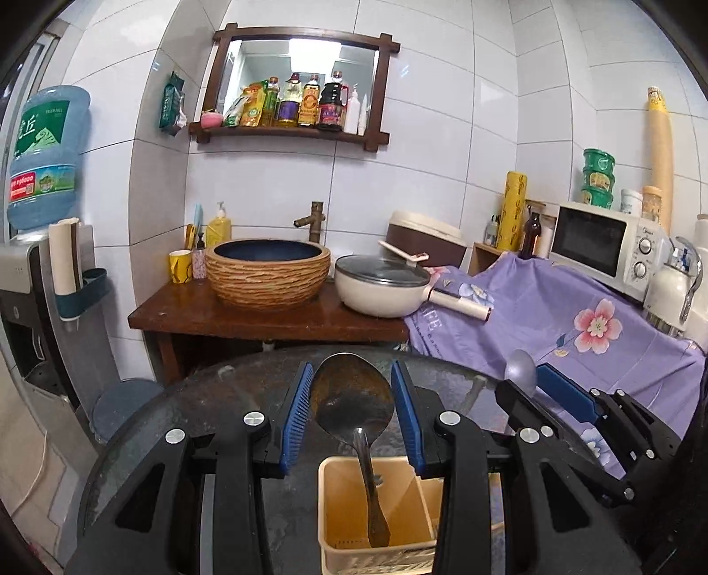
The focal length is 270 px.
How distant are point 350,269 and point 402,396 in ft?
2.156

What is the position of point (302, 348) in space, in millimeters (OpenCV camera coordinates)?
(-110, 111, 578)

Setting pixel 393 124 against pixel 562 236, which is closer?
pixel 562 236

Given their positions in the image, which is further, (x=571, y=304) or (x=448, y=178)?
(x=448, y=178)

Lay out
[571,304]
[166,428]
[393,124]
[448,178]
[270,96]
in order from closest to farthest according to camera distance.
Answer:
1. [166,428]
2. [571,304]
3. [270,96]
4. [393,124]
5. [448,178]

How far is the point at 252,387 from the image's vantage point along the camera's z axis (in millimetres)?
434

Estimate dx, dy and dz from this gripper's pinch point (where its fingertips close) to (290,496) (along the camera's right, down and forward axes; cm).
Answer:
(-7.4, 20.1, 12.1)

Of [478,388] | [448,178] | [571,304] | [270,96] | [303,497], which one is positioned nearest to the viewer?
[303,497]

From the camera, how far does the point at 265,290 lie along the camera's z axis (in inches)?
25.67

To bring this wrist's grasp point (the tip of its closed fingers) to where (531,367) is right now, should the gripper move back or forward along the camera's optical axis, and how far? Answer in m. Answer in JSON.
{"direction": "forward", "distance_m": 0.026}

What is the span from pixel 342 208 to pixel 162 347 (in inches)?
32.03

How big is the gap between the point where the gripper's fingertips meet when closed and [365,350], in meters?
0.474

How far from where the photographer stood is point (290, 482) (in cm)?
27.2

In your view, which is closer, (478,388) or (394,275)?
(478,388)

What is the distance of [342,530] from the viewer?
0.176 metres

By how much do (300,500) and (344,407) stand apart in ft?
0.733

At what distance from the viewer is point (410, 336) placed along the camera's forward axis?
2.373 feet

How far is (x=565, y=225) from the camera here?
29.51 inches

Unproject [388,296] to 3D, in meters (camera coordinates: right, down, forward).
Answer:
(0.091, -0.004, 0.697)

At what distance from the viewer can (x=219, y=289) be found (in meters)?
0.666

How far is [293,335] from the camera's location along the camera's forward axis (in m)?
0.657

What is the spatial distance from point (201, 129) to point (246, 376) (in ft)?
2.946

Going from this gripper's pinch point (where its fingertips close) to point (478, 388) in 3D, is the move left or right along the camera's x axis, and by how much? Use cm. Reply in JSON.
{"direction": "right", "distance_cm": 25.4}

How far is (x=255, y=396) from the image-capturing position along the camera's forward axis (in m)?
0.415

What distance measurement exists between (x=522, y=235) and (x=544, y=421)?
112.9 cm

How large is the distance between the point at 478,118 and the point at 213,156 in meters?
1.171

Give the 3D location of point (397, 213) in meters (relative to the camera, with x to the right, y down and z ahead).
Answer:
(0.158, -0.304, 0.942)
